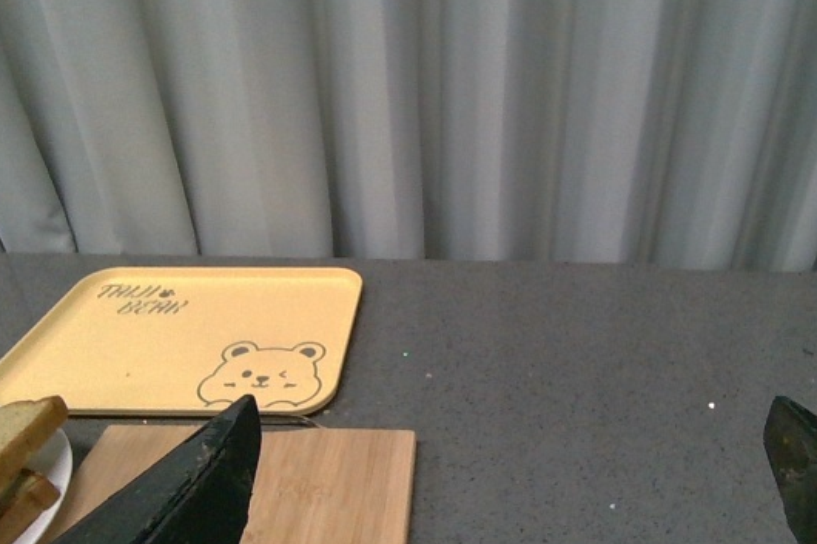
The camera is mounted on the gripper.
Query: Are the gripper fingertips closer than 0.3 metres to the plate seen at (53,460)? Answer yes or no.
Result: no
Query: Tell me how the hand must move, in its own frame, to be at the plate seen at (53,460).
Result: 0.286 metres left; 0.256 metres down; 0.226 metres forward
